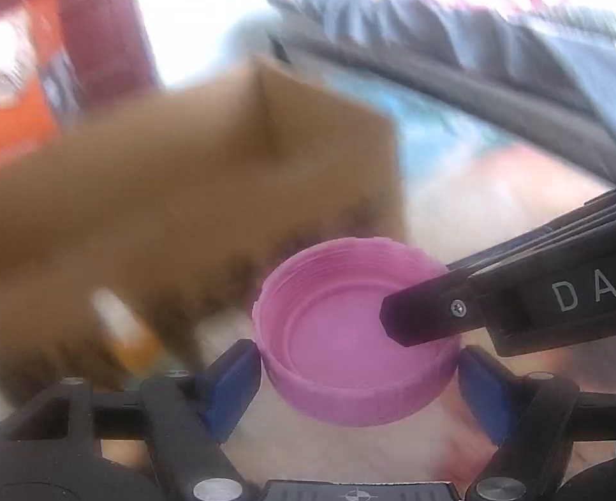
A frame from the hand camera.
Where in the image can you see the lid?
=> <340, 330>
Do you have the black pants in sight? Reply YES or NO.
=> NO.
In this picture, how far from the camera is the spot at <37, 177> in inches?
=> 13.5
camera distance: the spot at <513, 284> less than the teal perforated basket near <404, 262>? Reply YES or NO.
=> Not in this picture.
